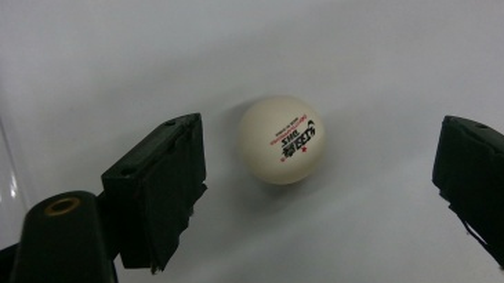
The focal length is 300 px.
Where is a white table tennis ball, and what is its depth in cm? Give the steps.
Position in the image: (280, 137)
Endpoints: (281, 97), (281, 184)
Size in pixels = 184 - 97 = 87 px
Real size ≈ 3.6 cm
Distance = focal length · real size / size in pixels = 300 · 3.6 / 87 = 12.4 cm
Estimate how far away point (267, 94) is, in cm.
16.1
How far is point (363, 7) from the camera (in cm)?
18.1
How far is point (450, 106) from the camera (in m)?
0.171
